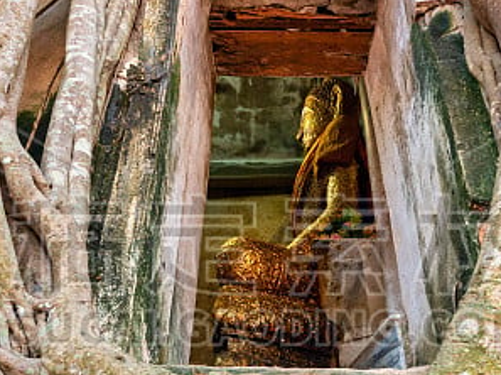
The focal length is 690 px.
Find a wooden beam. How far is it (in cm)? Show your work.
Position in the image: (290, 53)
Edge pixels: (215, 51), (366, 51)
Span in the image = 366 - 215 = 151 px
Actual span ~ 65.8 cm
Distance from the camera = focal length * actual span / span in the image = 690 * 65.8 / 151 = 300.7 cm
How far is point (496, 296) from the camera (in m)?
1.484
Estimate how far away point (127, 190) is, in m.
1.833
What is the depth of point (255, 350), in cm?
296.7
